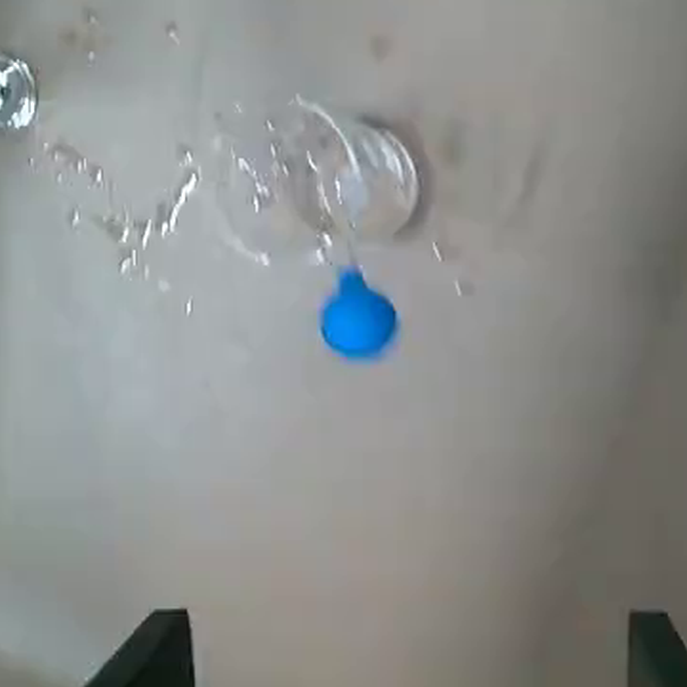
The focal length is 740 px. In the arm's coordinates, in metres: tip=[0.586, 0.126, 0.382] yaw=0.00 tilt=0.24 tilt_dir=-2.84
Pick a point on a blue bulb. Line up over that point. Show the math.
Blue bulb: pixel (359, 317)
Going straight down, the gripper lands at: (570, 340)
Gap right in the picture ≈ -0.074 m
Gap up in the picture ≈ 0.041 m
Picture right, in the arm's axes = (cos(yaw), sin(yaw)) = (cos(0.00), sin(0.00)) = (1.000, 0.000)
Picture up, in the arm's axes = (-sin(yaw), cos(yaw)) = (0.000, 1.000)
Move = gap right × picture right + gap up × picture up = -0.074 × (1.000, 0.000) + 0.041 × (0.000, 1.000) = (-0.074, 0.041) m
New position = tip + move = (0.586, 0.126) + (-0.074, 0.041) = (0.512, 0.167) m
Length of the move = √((-0.074)² + 0.041²) = 0.085 m
Already lined up (within 0.02 m)? 0.085 ≥ 0.02, so no
